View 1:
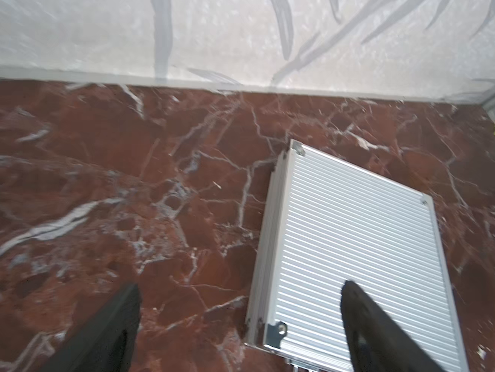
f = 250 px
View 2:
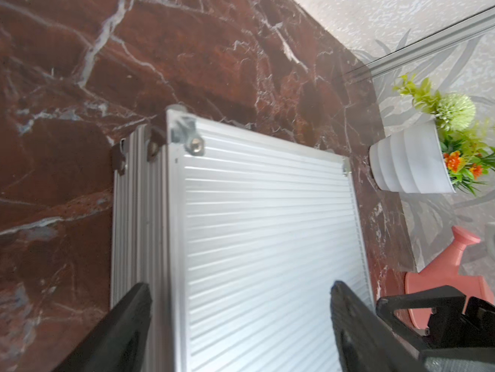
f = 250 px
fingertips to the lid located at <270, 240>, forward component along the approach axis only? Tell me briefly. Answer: 45 millimetres.
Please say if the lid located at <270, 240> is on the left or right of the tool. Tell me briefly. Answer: Going by the photo, right.
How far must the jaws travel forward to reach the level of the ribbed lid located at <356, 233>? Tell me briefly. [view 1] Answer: 147 millimetres in the pointing direction.
